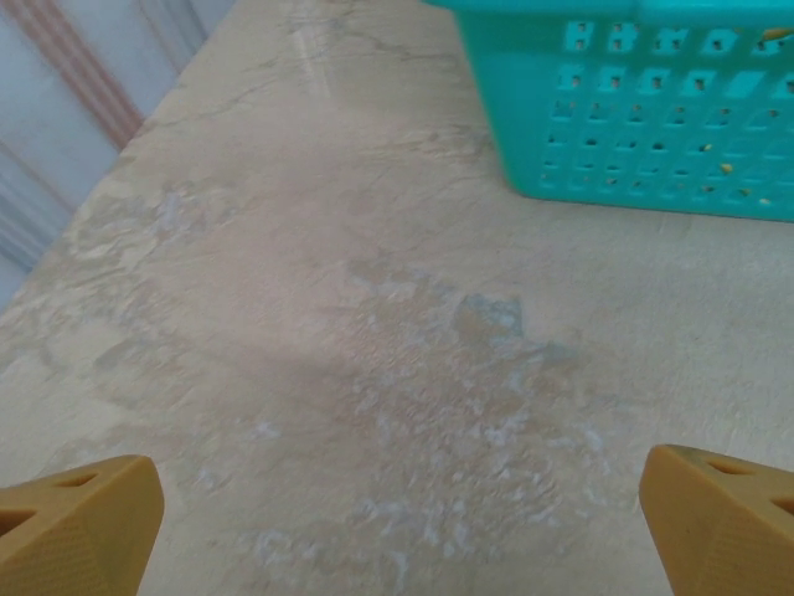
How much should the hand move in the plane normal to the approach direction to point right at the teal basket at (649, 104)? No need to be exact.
It's 0.07 metres to the right and 0.06 metres up.

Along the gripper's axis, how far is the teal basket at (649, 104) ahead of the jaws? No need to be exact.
0.07 metres more.

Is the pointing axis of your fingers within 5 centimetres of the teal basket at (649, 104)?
Nope.

